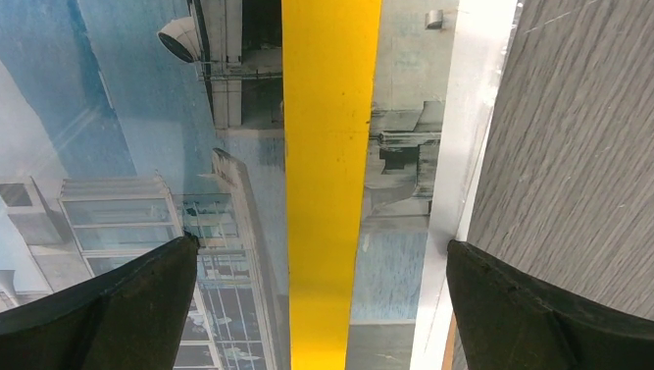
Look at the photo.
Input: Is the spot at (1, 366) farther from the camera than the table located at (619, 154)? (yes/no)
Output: No
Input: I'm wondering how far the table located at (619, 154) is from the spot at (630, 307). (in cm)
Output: 8.2 centimetres
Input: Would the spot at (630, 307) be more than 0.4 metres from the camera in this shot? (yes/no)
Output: No
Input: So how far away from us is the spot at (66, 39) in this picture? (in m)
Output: 0.110 metres
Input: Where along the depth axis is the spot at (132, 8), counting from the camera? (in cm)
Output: 10.5 centimetres
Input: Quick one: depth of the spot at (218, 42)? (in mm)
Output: 110 millimetres
